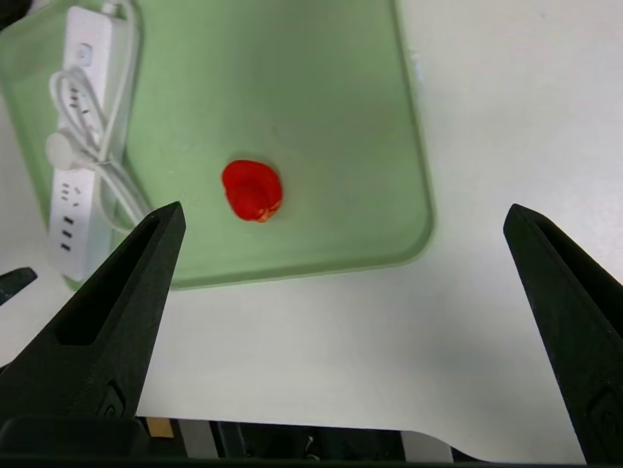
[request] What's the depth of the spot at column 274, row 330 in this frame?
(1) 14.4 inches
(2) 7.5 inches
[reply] (1)
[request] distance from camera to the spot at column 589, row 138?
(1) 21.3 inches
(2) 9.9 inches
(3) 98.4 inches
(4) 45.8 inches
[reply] (2)
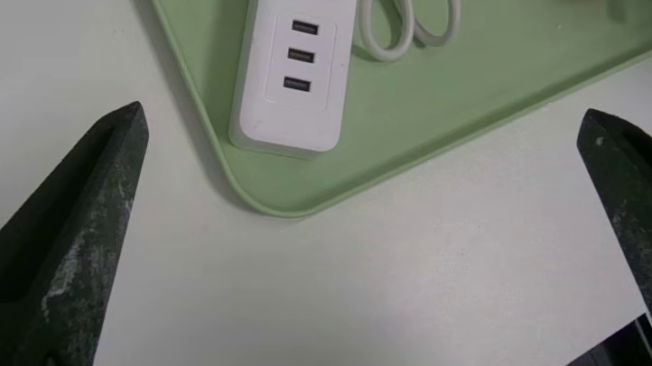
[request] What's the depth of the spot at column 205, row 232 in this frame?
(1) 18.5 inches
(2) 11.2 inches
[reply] (2)
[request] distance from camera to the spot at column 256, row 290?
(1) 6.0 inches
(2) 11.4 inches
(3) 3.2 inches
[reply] (2)
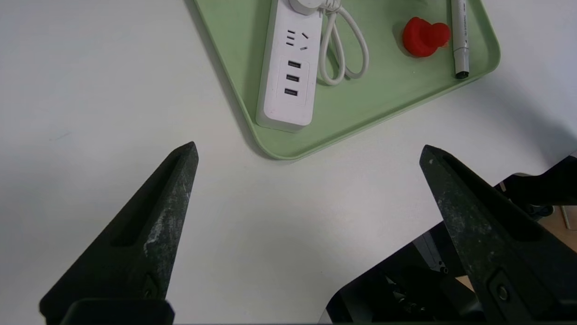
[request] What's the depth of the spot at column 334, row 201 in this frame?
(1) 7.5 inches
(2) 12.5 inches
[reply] (2)
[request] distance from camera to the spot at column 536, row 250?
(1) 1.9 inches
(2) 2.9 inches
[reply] (2)
